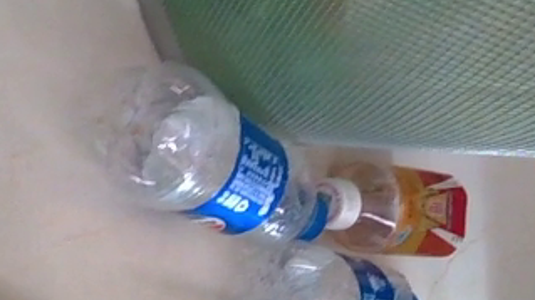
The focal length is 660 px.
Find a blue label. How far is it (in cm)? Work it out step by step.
Location: (254, 190)
Edges: (222, 229), (271, 138)
Apparent span = sqrt((271 - 222)^2 + (229 - 138)^2) = 103 px
Actual span: about 4.9 cm
Distance = focal length * actual span / apparent span = 660 * 4.9 / 103 = 31.4 cm
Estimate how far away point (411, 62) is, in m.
0.25
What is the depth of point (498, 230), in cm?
62.8
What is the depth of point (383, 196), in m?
0.39
